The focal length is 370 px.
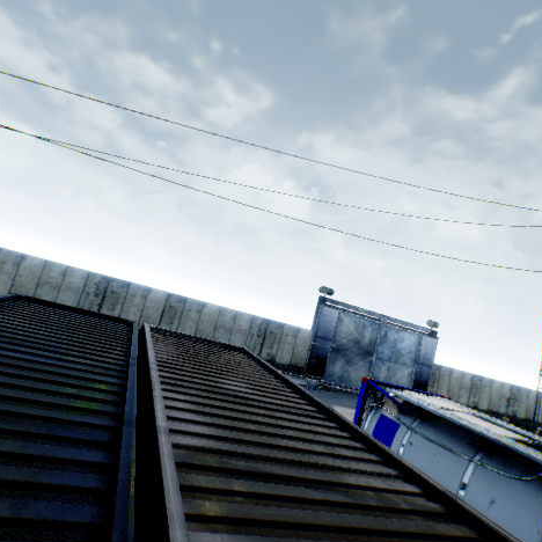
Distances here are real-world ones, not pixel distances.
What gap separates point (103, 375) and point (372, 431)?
7358 mm

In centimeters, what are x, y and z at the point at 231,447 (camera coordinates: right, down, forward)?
(-33, 147, 320)

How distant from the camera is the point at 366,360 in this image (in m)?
29.7

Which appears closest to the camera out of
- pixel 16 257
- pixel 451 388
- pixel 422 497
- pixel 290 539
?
pixel 290 539

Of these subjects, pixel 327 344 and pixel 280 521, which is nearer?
pixel 280 521

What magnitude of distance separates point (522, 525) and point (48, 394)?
693 cm

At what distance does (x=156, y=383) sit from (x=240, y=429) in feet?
3.38

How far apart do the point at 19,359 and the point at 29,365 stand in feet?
0.86

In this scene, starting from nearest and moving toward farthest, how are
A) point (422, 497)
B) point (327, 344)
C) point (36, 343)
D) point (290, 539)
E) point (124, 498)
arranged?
point (124, 498) → point (290, 539) → point (422, 497) → point (36, 343) → point (327, 344)

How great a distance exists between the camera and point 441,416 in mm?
7769

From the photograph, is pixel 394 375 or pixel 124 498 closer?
pixel 124 498

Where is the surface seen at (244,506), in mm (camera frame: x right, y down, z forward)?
(-157, 1434, 2352)

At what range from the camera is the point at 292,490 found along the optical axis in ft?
8.98

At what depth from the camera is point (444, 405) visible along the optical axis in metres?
9.14

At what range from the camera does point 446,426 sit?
8.04m

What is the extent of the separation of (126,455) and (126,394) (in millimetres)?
1200

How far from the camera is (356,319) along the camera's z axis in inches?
1157

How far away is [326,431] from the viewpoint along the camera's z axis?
175 inches

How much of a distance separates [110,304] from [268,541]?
23.7 m

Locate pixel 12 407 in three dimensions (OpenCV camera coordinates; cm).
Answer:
(-191, 100, 282)

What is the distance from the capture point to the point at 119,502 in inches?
73.4

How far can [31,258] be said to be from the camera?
2206 cm
